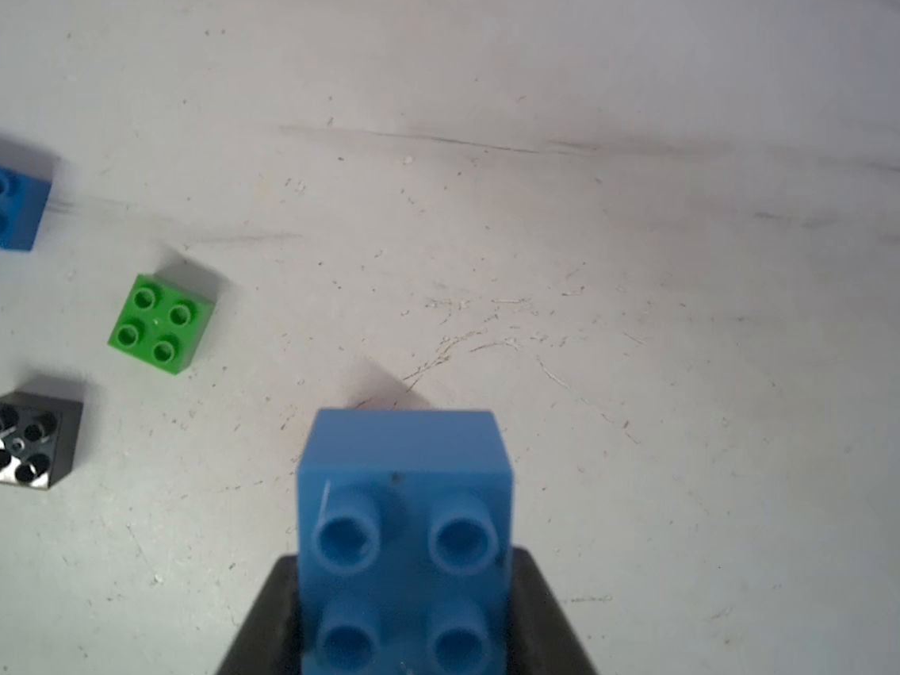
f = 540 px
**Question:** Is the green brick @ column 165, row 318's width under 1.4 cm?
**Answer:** nope

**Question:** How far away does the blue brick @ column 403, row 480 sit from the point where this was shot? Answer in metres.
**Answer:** 0.075 m

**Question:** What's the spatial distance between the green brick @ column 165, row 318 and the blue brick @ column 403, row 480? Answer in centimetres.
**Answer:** 18.9 cm

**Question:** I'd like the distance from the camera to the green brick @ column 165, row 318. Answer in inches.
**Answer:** 9.2 in

